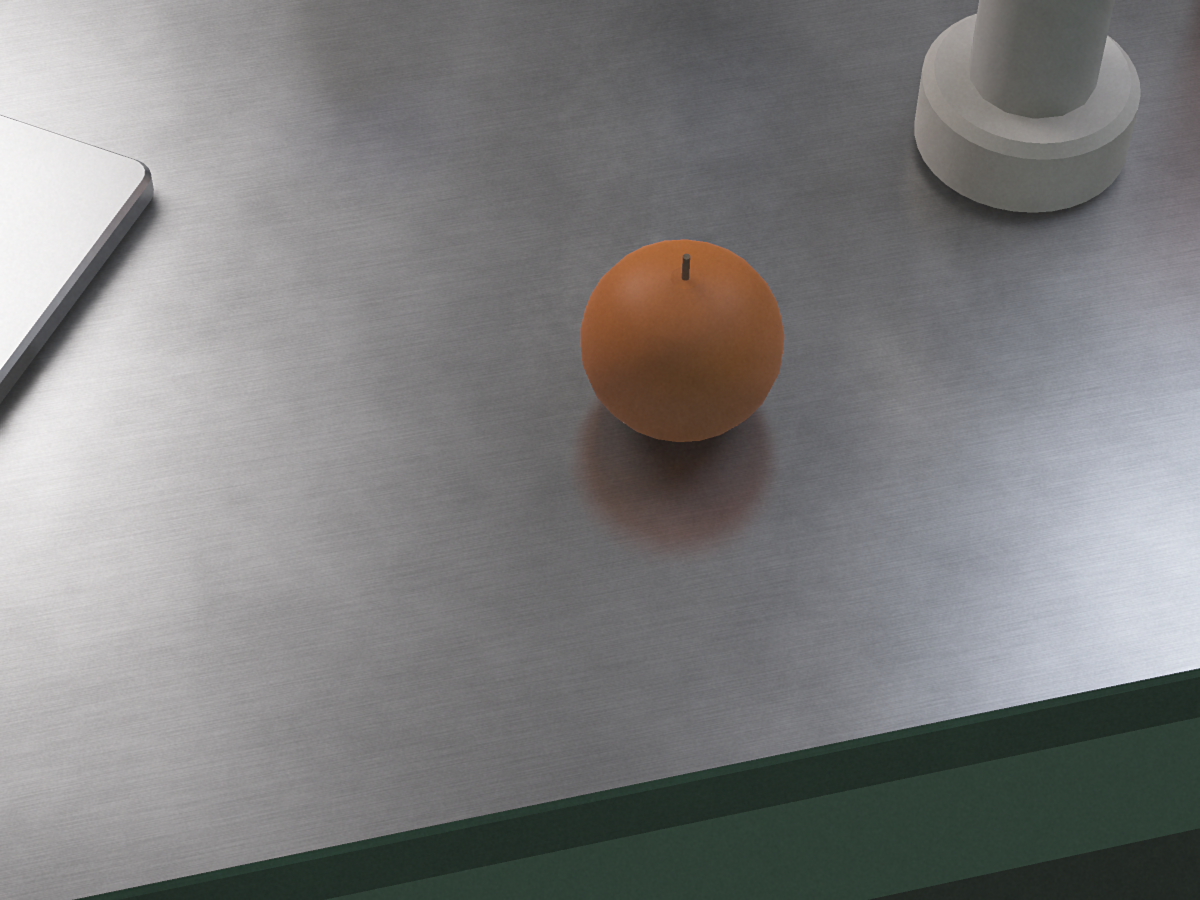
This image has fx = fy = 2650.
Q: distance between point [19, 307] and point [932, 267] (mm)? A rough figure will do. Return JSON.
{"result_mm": 319}
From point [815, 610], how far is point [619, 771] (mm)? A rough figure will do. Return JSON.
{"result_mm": 87}
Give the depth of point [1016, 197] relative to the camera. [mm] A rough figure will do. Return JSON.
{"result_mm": 948}
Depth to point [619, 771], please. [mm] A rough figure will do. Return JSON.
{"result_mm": 812}
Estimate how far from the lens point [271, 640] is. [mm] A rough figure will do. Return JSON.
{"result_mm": 840}
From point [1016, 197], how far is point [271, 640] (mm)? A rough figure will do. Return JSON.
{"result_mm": 313}
